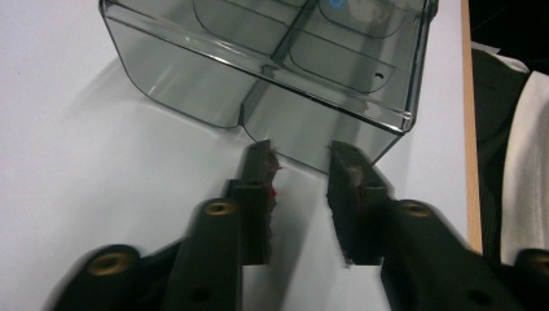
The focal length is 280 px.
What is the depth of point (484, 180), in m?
0.213
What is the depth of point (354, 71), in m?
0.175
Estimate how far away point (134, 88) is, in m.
0.146
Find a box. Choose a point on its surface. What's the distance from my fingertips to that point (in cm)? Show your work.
Where the fingertips would meet: at (298, 174), depth ≈ 11.4 cm
Box: at (246, 84), depth ≈ 10.7 cm
Forward = object depth - fingertip depth = 10.7 - 11.4 = -0.7 cm
Right of the fingertips ≈ -2.0 cm
Down from the fingertips ≈ -3.4 cm
Straight-line distance = √(forward² + right² + down²) = √((-0.7)² + (-2.0)² + (-3.4)²) = 4.0 cm
